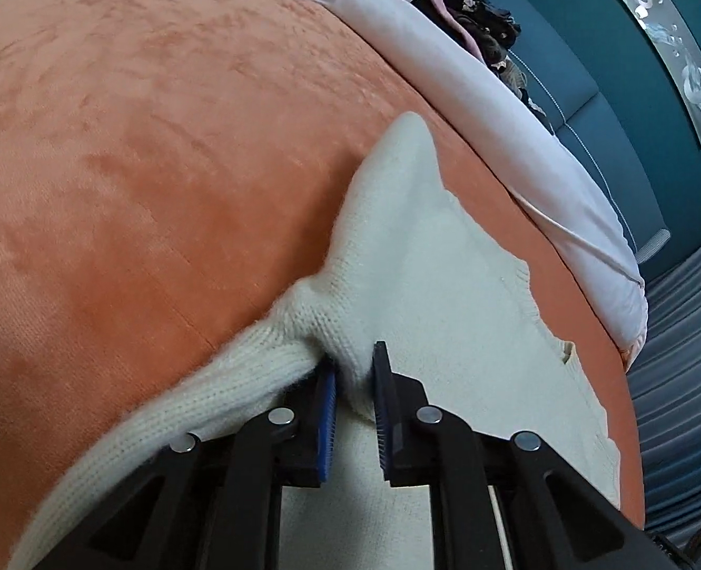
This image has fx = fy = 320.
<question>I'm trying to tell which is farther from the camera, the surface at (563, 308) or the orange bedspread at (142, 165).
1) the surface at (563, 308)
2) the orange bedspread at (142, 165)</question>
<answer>1</answer>
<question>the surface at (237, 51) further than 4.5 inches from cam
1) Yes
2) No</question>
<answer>1</answer>
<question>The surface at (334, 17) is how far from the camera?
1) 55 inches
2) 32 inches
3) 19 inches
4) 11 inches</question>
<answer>3</answer>
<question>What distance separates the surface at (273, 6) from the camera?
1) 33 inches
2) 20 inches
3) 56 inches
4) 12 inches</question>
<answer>4</answer>
